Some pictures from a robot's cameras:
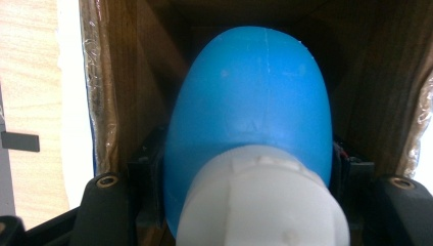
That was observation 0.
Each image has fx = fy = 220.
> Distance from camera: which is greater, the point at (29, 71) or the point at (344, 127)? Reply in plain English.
Looks like the point at (29, 71).
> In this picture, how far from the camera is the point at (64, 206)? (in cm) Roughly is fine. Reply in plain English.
Its depth is about 28 centimeters.
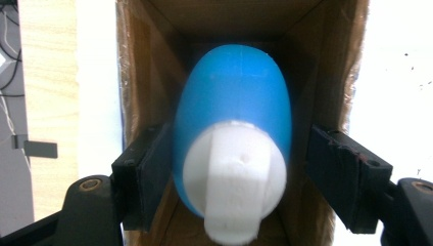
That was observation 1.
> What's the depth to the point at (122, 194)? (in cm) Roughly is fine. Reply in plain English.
About 7 centimeters from the camera.
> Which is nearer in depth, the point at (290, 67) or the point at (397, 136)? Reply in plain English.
The closer one is the point at (290, 67).
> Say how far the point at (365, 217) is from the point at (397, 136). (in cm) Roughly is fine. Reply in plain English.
~25 centimeters
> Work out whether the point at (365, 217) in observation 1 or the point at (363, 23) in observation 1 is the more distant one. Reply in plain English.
The point at (363, 23) in observation 1.
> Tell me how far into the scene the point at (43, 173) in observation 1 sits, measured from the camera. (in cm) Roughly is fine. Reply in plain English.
Estimated at 30 centimeters.
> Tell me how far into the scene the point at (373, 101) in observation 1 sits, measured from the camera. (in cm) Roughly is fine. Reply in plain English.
That's 25 centimeters.
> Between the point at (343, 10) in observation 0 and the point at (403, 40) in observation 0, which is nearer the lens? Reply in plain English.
The point at (403, 40) in observation 0.
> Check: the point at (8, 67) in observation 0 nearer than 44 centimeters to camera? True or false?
true
